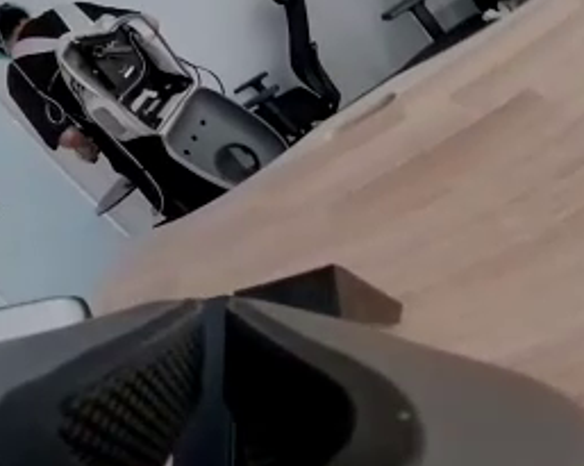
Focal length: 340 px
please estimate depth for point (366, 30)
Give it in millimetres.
Approximately 1803 millimetres.
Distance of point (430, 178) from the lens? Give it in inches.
Approximately 13.0 inches.
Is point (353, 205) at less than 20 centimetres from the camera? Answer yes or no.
No.
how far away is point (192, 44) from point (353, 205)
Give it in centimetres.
Approximately 196.7 centimetres.
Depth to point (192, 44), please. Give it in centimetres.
Approximately 184.9 centimetres.
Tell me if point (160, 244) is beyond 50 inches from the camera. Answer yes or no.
No.
